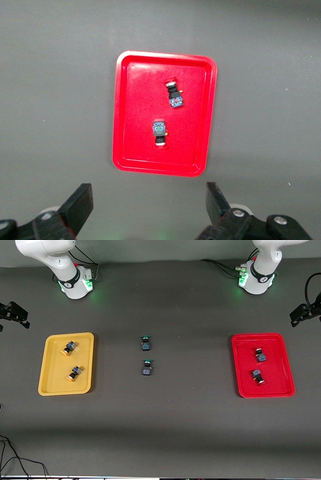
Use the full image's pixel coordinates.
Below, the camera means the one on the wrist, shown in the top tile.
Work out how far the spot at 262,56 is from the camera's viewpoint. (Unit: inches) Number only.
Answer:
20.4
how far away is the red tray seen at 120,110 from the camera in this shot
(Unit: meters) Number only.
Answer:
0.538
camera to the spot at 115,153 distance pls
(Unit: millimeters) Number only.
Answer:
553
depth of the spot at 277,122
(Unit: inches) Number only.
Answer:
21.5
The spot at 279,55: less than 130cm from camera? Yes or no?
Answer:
yes
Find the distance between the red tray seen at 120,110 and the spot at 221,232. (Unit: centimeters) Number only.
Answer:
48.2
